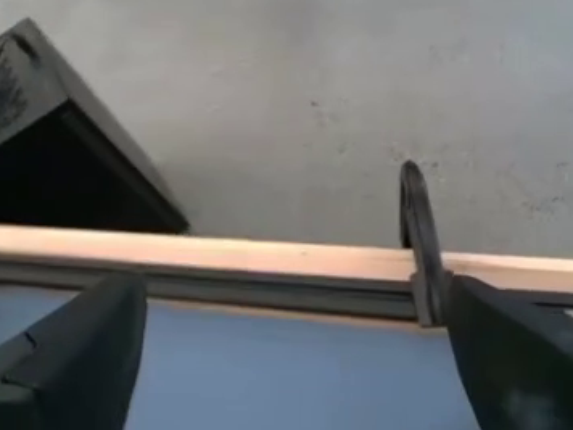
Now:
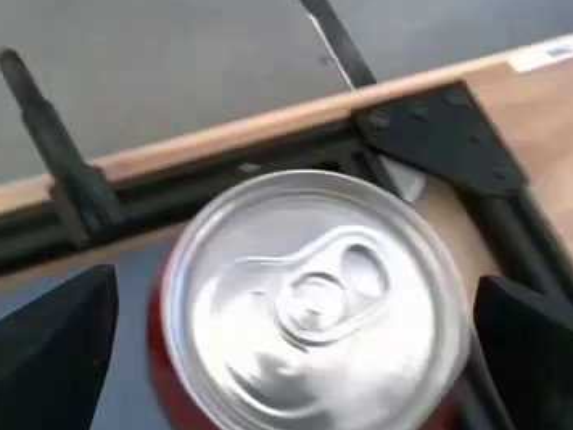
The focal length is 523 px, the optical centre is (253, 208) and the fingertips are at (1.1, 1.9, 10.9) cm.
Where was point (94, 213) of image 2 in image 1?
[440, 306]
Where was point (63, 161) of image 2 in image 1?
[428, 250]
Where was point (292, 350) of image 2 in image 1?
out of view
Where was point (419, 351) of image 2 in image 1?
out of view
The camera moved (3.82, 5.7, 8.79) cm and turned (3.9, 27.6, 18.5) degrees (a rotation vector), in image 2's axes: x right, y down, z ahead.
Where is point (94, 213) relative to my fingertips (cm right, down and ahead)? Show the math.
Match in image 1: (440, 306)
Lens distortion: small
With the camera's turn undone = (440, 306) rotated by (-3.9, -27.6, -18.5) degrees = (211, 314)
Shift in x = 211 - 94 = 117 px
Pixels from centre = 211 - 253 = -42 px
Depth = (focal length * move right - pixels from centre * move ahead) / shift = (523 * 3.82 - (-42) * 8.79) / 117 = (1997.86 - (-369.18)) / 117 = 2367.04 / 117 = 20.2 cm
Right of the camera = (x - centre x) * depth / focal length = (94 - 253) * 20.2 / 523 = -6.1 cm
Down from the camera = (y - centre y) * depth / focal length = (213 - 208) * 20.2 / 523 = 0.2 cm
Offset = (right, down, depth) - fingertips = (-6.1, 0.2, 20.2) - (1.1, 1.9, 10.9) = (-7.2, -1.7, 9.3) cm
Between the fingers? no
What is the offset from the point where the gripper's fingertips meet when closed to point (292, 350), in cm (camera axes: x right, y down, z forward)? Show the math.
Match in image 1: out of view, so can't triangulate
Estimated depth ~ 9.9 cm
Right of the camera = (x - centre x) * depth / focal length = (292 - 253) * 9.9 / 523 = 0.7 cm
Down from the camera = (y - centre y) * depth / focal length = (350 - 208) * 9.9 / 523 = 2.7 cm
Offset = (right, down, depth) - fingertips = (0.7, 2.7, 9.9) - (1.1, 1.9, 10.9) = (-0.4, 0.8, -1.0) cm
Between the fingers? yes
